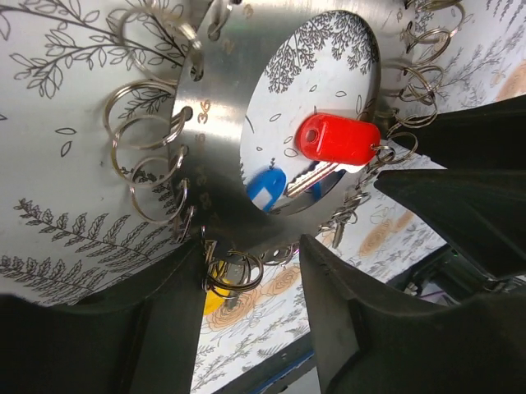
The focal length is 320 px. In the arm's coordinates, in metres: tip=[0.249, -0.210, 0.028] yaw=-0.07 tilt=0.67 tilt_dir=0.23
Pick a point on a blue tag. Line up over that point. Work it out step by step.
Blue tag: pixel (267, 186)
Where the gripper would land: (249, 234)
Offset right in the image: about 0.015 m
Offset up in the image: about 0.018 m
Image right, in the arm's axes = (cos(yaw), sin(yaw)) = (cos(-0.07), sin(-0.07)) = (0.998, -0.070)
Image up, in the arm's axes = (-sin(yaw), cos(yaw)) = (0.070, 0.998)
Move = offset right * image right + offset up * image up = 0.015 * (0.998, -0.070) + 0.018 * (0.070, 0.998) = (0.016, 0.017) m
New position = tip + move = (0.249, -0.210) + (0.016, 0.017) = (0.265, -0.193) m
Length of the move = sqrt(0.016^2 + 0.017^2) = 0.023 m
Lined up to begin with (within 0.02 m)? 0.023 >= 0.02, so no
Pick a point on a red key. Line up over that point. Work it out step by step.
Red key: pixel (333, 139)
Where the gripper would land: (249, 234)
Offset right in the image: about 0.048 m
Offset up in the image: about 0.035 m
Image right, in the arm's axes = (cos(yaw), sin(yaw)) = (cos(-0.07), sin(-0.07)) = (0.998, -0.070)
Image up, in the arm's axes = (-sin(yaw), cos(yaw)) = (0.070, 0.998)
Move = offset right * image right + offset up * image up = 0.048 * (0.998, -0.070) + 0.035 * (0.070, 0.998) = (0.050, 0.032) m
New position = tip + move = (0.249, -0.210) + (0.050, 0.032) = (0.299, -0.178) m
Length of the move = sqrt(0.050^2 + 0.032^2) = 0.059 m
Lined up to begin with (within 0.02 m)? 0.059 >= 0.02, so no
